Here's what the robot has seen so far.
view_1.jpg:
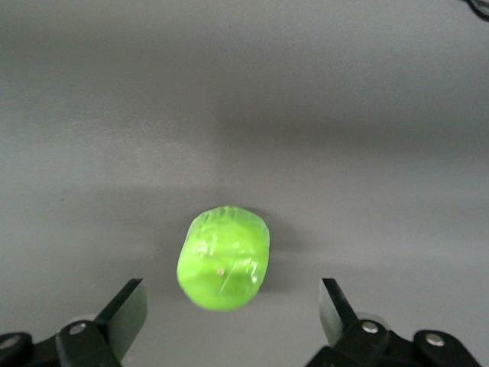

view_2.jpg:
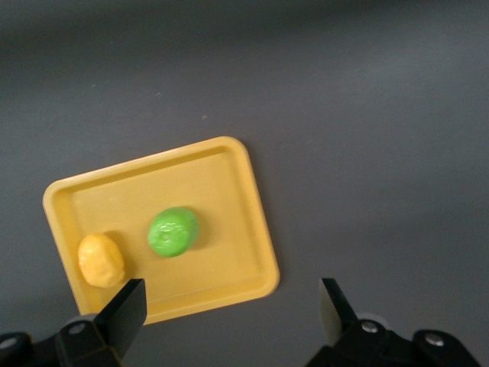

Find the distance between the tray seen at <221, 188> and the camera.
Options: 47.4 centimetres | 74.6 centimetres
47.4 centimetres

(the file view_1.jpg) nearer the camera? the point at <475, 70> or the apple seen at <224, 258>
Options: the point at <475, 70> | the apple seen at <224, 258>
the apple seen at <224, 258>

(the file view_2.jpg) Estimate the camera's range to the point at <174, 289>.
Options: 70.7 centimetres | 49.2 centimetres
49.2 centimetres

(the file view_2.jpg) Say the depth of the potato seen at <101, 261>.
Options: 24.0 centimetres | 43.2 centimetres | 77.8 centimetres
43.2 centimetres

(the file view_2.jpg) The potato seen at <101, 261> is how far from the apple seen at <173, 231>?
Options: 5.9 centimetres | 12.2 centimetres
12.2 centimetres

